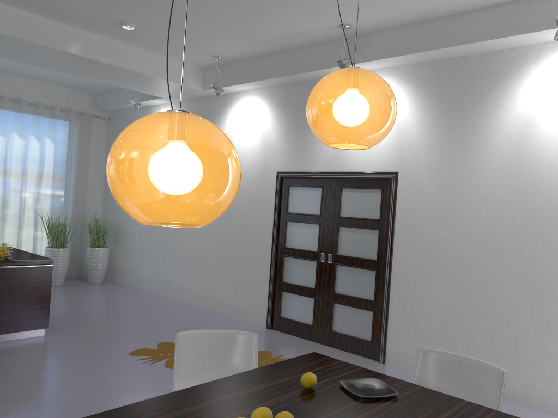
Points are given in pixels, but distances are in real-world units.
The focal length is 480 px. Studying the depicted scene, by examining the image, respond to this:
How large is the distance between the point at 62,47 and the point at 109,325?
3322 mm

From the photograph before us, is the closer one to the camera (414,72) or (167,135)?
(167,135)

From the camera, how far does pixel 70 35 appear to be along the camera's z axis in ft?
18.1

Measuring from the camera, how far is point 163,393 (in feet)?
13.0

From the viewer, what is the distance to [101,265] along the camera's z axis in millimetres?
8650

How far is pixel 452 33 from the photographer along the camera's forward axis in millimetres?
4507

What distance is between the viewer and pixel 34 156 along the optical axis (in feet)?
27.4

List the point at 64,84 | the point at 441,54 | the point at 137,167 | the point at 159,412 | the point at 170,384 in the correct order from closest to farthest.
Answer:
1. the point at 137,167
2. the point at 159,412
3. the point at 170,384
4. the point at 441,54
5. the point at 64,84

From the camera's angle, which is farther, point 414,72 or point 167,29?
point 167,29

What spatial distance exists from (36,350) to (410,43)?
4.82m

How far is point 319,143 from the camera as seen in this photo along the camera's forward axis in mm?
5883

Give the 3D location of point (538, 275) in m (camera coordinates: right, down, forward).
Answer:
(2.26, 0.58, 4.20)

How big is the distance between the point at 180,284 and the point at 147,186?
6.71 metres

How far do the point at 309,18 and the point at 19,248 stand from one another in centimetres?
643

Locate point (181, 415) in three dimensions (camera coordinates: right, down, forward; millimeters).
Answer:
(-371, 783, 1835)

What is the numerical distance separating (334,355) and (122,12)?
4304 mm

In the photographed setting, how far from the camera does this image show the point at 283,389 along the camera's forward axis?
216 centimetres

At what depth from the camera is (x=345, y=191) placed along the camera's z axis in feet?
18.5

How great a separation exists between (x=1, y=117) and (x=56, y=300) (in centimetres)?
322

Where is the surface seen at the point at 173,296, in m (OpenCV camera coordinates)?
(-1.70, 1.40, 7.74)

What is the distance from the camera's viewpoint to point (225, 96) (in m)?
7.10

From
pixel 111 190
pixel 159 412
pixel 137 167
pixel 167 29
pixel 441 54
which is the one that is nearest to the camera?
pixel 137 167
